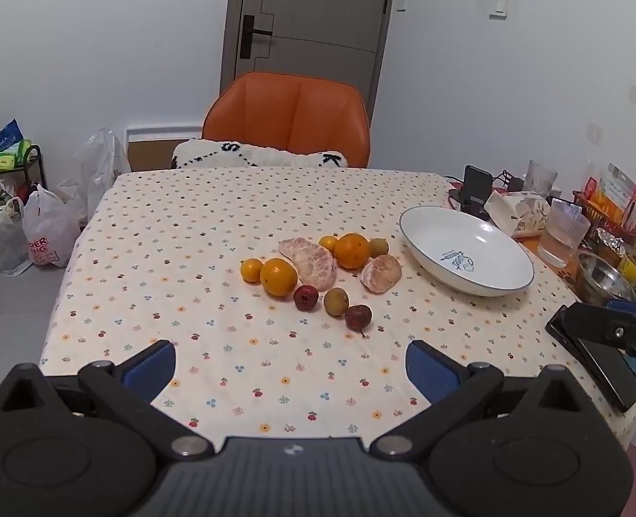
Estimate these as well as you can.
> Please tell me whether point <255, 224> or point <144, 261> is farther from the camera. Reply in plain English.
Point <255, 224> is further.
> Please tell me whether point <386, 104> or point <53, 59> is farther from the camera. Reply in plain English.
Point <386, 104> is further.
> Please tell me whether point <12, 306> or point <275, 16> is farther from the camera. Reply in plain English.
Point <275, 16> is further.
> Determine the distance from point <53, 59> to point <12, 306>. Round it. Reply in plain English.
122cm
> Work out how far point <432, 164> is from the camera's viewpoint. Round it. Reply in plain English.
Close to 151cm.
